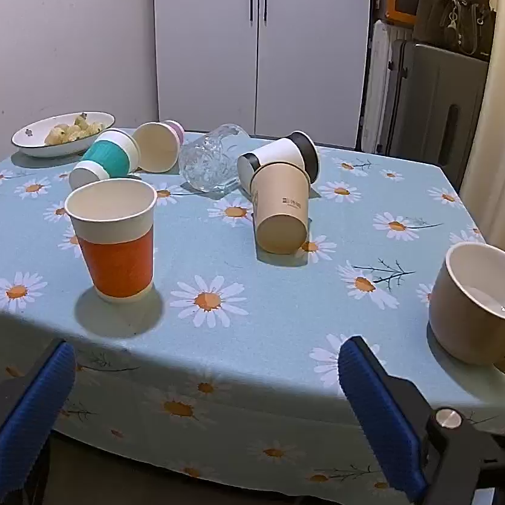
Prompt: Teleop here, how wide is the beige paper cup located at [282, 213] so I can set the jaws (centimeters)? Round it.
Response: About 5 centimeters.

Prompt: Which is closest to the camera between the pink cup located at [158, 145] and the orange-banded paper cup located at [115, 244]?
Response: The orange-banded paper cup is in front.

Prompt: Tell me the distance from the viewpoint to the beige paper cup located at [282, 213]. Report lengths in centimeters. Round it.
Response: The camera is 35 centimeters from the beige paper cup located at [282, 213].

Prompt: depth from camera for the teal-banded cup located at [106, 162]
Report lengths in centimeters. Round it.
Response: Around 46 centimeters.

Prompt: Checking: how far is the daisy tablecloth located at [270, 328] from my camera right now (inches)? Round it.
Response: 12 inches.

